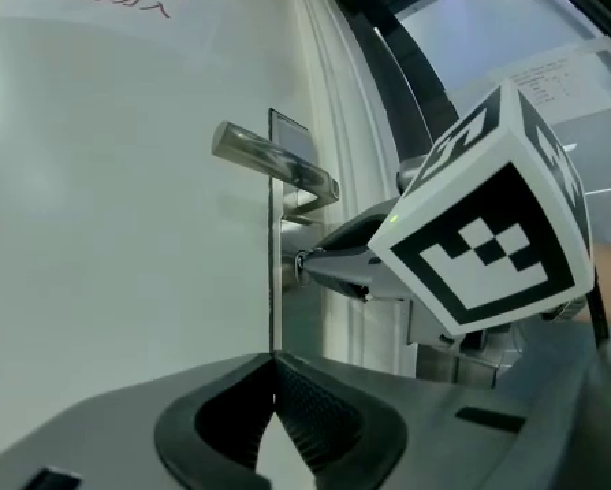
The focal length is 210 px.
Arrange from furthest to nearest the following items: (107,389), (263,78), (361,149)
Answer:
(361,149)
(263,78)
(107,389)

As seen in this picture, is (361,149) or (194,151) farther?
(361,149)

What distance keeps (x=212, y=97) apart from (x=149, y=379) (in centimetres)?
27.0

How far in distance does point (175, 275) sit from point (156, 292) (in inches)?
0.75

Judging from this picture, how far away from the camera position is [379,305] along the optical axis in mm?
268

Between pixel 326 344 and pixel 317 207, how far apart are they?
15.7 cm

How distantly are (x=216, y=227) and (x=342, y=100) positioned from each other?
0.312 m

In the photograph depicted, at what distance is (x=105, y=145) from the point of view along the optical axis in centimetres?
10.5

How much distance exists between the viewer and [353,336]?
0.237 metres

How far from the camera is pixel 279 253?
8.11 inches

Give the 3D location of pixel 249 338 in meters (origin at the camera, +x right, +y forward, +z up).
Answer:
(-0.049, 0.170, -0.085)

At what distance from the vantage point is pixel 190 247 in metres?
0.147

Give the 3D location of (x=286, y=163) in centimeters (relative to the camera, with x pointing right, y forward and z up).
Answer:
(-1.3, 14.7, 6.0)

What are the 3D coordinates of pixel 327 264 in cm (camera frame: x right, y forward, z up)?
(1.8, 16.5, -1.6)

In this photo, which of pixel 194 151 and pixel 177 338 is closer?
pixel 177 338

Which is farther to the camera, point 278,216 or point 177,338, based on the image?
point 278,216

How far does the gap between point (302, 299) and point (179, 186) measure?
6.38 inches

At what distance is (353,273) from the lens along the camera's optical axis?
13.4 centimetres

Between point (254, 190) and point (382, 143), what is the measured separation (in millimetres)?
288

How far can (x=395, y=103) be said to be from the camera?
559 millimetres

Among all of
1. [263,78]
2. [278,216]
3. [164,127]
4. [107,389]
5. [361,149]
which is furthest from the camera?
[361,149]

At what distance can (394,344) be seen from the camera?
27.5cm

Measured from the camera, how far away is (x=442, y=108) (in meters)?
0.535
